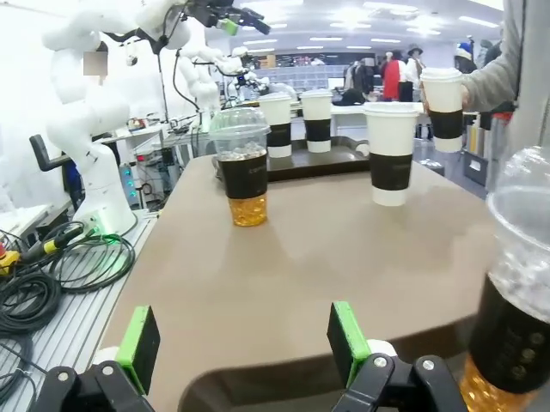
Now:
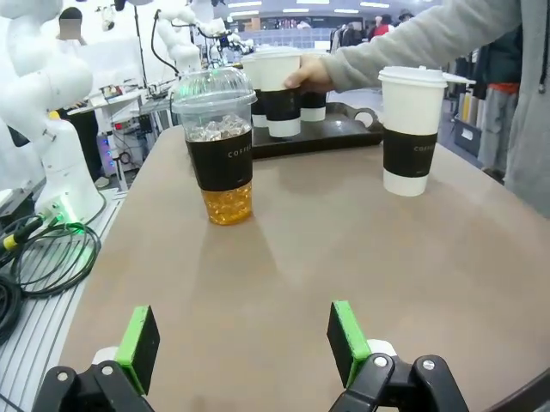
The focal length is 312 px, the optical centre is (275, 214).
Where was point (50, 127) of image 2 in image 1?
[92, 150]
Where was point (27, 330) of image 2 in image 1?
[66, 318]
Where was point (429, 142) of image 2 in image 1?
[405, 161]
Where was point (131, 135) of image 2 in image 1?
[153, 167]
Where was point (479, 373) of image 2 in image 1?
[434, 318]
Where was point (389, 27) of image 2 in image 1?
[399, 62]
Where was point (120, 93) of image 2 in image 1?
[143, 126]
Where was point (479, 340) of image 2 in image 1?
[435, 297]
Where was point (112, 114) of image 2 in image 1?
[135, 146]
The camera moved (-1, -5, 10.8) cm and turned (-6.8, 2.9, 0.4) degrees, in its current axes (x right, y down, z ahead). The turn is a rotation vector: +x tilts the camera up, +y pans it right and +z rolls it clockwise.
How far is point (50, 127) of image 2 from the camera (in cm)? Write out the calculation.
Match in image 1: (92, 150)
Lens distortion: too large to triangulate
Estimated depth ≈ 54.2 cm
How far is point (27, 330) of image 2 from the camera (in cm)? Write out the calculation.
Match in image 1: (66, 318)
Lens distortion: too large to triangulate
Estimated depth ≈ 38.8 cm
